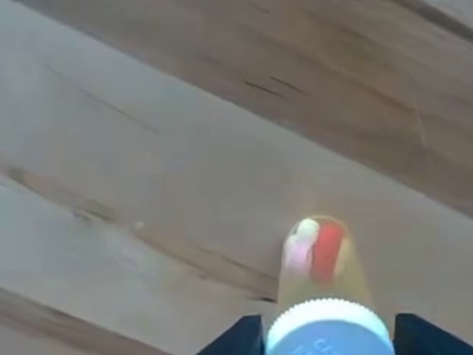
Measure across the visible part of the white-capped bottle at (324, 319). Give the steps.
Actual size ≈ 2.0 cm
Endpoints: (272, 321), (380, 317)
Size in the image = √((380 - 272)² + (321 - 317)²) = 108 px
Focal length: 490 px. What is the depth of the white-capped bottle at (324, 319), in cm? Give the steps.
Depth = focal length · actual size / size in the image = 490 · 2.0 / 108 = 9.1 cm
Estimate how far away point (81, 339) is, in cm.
16.9
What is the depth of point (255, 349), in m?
0.086
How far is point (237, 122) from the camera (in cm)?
13.7
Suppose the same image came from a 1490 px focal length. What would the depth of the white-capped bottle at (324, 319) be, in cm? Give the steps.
Depth = focal length · actual size / size in the image = 1490 · 2.0 / 108 = 27.6 cm
